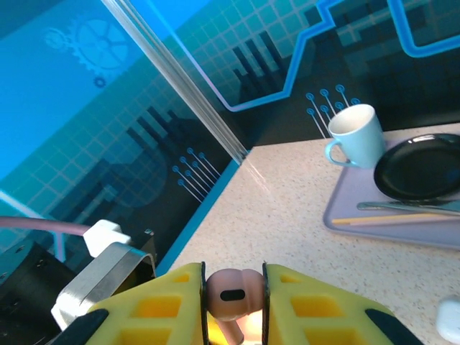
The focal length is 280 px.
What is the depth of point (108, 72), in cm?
70.7
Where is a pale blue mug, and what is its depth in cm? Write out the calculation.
Pixel: (360, 134)
Opposite edges: (355, 105), (355, 167)
Size in pixels = 167 − 105 = 62 px
Real size ≈ 11.8 cm
Distance = focal length × real size ÷ size in pixels = 280 × 11.8 ÷ 62 = 53.3 cm
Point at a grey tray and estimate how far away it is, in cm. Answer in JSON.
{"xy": [355, 187], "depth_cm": 53.2}
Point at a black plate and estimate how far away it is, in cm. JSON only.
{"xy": [419, 170], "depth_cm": 46.1}
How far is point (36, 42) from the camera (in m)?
0.613
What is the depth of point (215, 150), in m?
0.915
